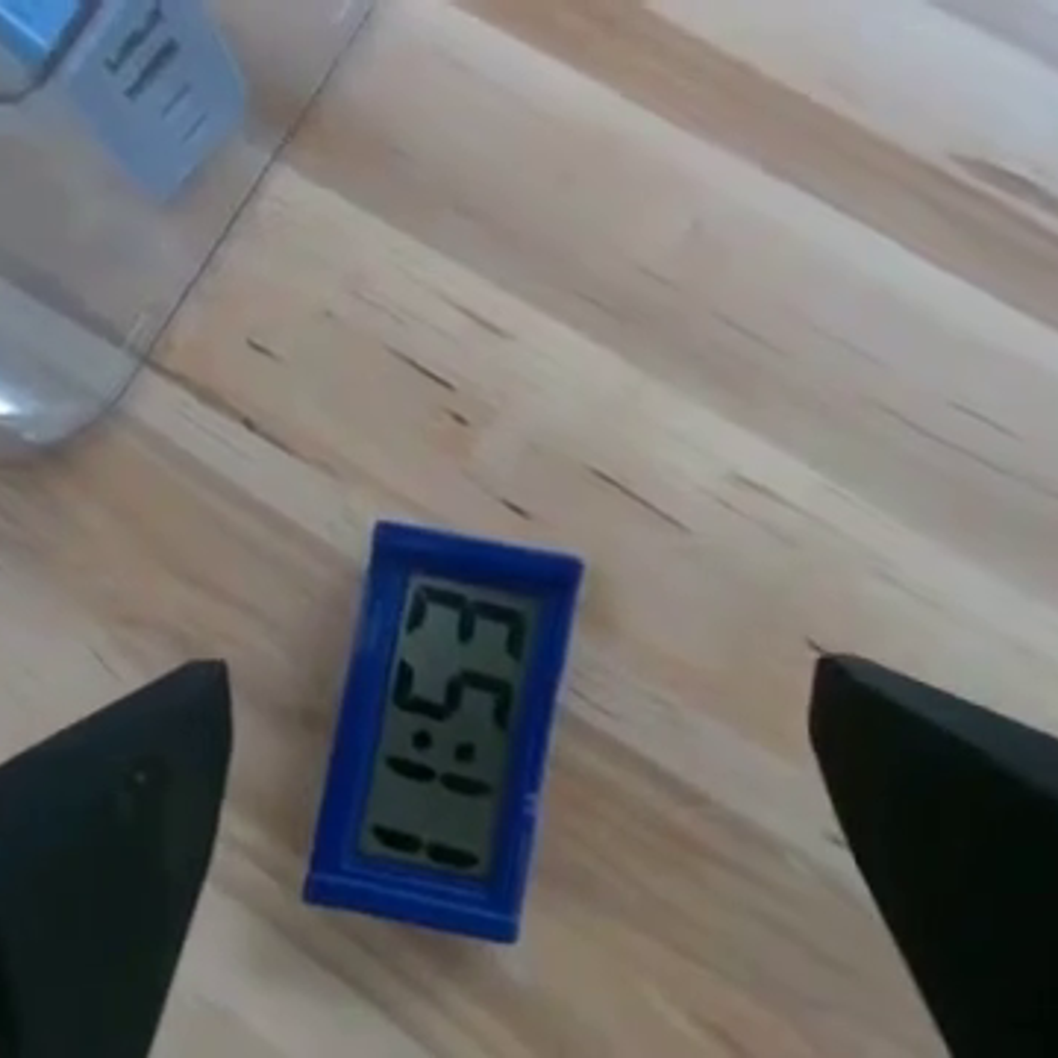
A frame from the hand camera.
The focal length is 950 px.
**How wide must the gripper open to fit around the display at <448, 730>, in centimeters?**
Around 3.4 cm across.

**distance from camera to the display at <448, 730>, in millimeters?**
154 mm, roughly.

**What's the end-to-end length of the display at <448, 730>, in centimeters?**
around 6.1 cm

